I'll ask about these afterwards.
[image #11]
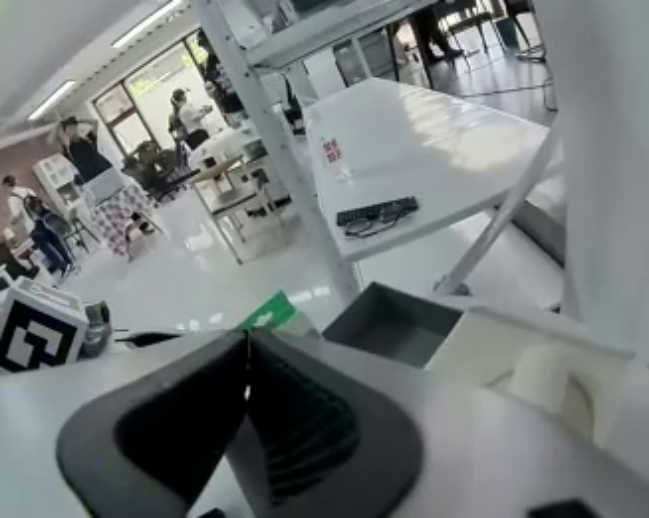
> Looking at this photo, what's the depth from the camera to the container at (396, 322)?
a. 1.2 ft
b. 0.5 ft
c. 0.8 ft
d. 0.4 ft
a.
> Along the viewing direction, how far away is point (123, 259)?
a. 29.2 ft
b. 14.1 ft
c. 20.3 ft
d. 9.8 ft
d.
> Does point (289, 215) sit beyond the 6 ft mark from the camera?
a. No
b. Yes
b.
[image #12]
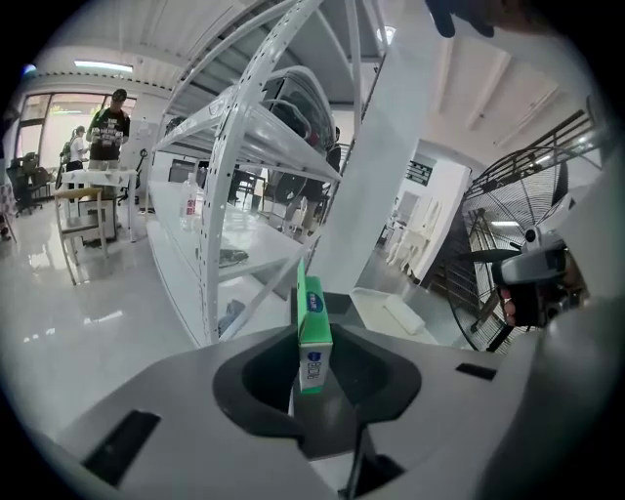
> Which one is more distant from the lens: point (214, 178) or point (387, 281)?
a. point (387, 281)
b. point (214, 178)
a.
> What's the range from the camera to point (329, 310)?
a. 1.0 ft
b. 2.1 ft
a.
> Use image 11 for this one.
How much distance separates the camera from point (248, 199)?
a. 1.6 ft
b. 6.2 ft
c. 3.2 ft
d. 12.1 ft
b.
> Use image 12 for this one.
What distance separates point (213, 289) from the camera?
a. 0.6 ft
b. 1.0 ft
b.
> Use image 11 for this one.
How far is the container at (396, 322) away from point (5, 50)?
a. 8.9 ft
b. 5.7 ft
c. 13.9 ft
c.
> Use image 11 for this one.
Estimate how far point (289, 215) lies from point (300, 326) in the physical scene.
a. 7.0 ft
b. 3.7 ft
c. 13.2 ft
a.
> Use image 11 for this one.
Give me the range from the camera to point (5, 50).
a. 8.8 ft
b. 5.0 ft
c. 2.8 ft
b.
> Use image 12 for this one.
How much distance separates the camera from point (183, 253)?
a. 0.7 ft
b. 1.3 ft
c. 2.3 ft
b.
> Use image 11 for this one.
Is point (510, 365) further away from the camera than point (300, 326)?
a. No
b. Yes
a.
